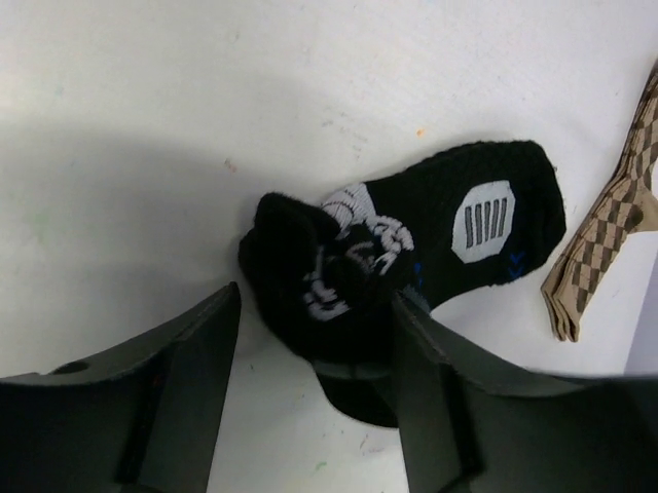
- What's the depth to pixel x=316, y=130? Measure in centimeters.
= 17.3
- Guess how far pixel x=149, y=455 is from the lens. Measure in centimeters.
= 7.4
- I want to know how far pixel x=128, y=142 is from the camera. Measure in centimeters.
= 13.1
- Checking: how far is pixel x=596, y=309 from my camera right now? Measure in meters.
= 0.426
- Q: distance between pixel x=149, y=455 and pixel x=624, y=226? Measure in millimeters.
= 467
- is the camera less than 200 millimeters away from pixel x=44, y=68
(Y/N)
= Y
